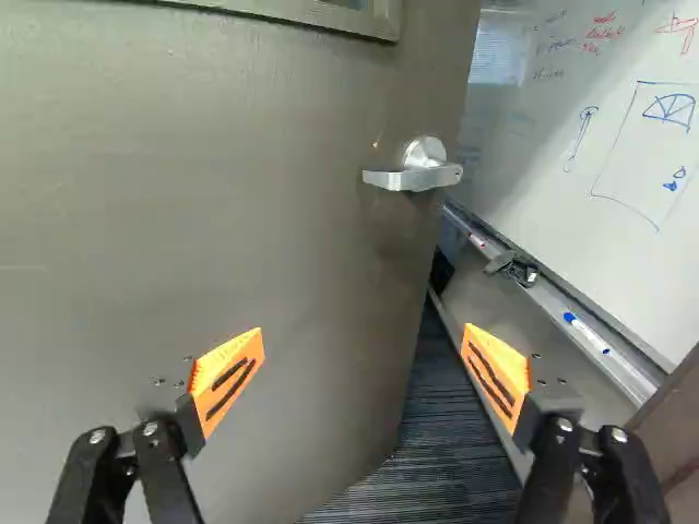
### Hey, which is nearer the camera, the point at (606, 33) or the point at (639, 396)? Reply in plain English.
Looking at the point at (606, 33) and the point at (639, 396), the camera sits closer to the point at (639, 396).

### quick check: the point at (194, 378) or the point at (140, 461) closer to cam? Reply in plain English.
In this photo, of the point at (194, 378) and the point at (140, 461), the one closer to the camera is the point at (140, 461).

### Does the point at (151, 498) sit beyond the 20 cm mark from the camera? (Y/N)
N

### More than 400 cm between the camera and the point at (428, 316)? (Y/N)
N

